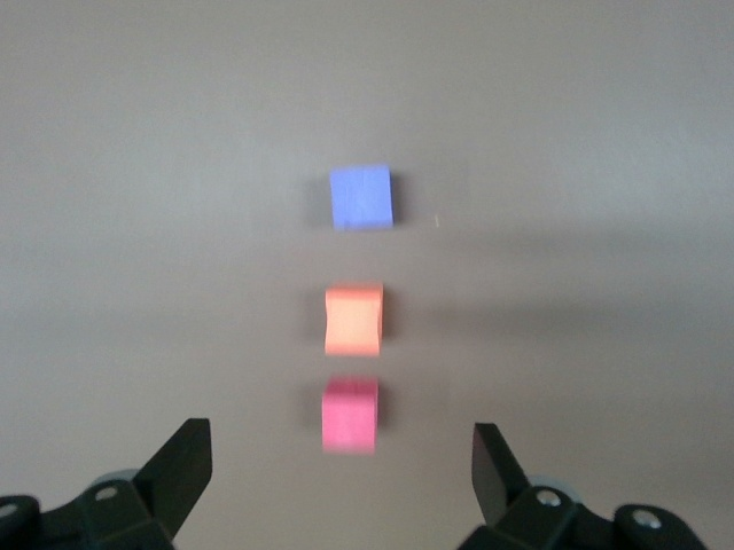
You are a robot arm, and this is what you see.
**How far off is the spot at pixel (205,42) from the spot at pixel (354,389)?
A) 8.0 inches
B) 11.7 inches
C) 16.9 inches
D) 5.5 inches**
C

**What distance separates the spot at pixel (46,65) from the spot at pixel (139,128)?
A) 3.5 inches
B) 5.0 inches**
B

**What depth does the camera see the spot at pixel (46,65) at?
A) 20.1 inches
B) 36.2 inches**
A

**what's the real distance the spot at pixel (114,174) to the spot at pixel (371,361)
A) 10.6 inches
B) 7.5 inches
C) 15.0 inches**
C

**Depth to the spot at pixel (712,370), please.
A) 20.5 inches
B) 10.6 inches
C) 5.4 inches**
A

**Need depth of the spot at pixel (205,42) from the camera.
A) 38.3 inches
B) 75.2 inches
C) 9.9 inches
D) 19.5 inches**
D

